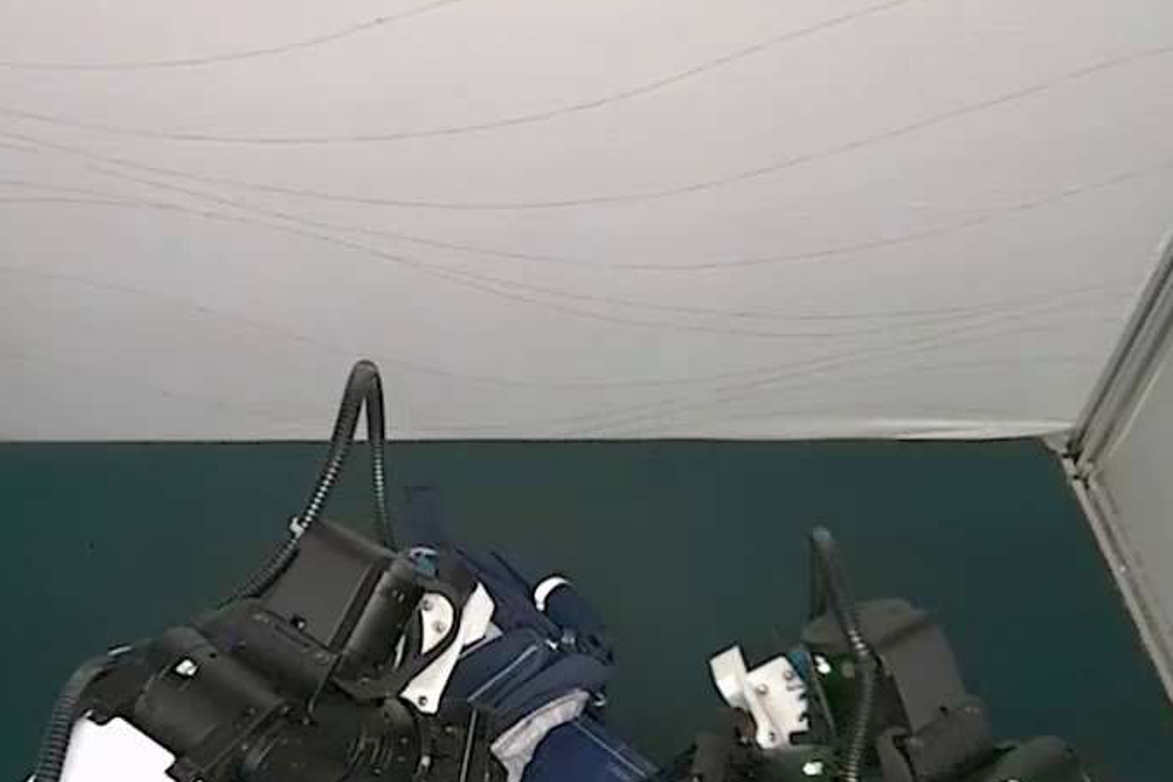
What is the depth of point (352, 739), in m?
0.620
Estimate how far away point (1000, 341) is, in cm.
118.5
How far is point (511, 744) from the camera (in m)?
0.751
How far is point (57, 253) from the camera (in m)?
1.100
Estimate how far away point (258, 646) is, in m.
0.588
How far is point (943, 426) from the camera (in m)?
1.268
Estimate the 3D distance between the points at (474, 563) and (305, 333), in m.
0.276
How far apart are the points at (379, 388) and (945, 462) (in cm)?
78.7
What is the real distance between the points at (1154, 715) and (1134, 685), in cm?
2.9
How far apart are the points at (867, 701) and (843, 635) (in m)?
0.035
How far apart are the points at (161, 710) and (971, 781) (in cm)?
37.8
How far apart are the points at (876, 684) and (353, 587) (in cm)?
25.9
